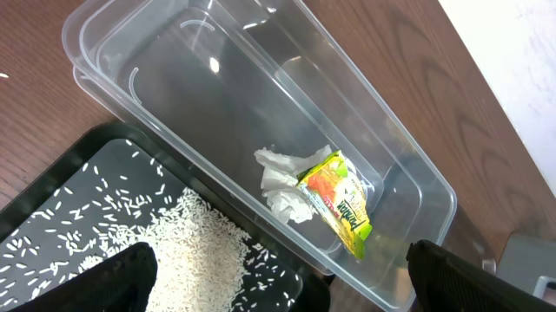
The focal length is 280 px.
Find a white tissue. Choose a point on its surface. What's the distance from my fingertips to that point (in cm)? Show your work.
Where the fingertips would meet: at (277, 256), depth ~ 9.5 cm
White tissue: at (290, 207), depth ~ 26.4 cm
Ahead = object depth - fingertip depth = 26.4 - 9.5 = 16.9 cm
Right of the fingertips ~ 1.1 cm
Down from the fingertips ~ 1.4 cm
Distance = sqrt(ahead**2 + right**2 + down**2) = sqrt(16.9**2 + 1.1**2 + 1.4**2) = 17.0 cm
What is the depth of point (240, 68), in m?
0.28
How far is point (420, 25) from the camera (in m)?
0.41
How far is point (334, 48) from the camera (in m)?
0.21
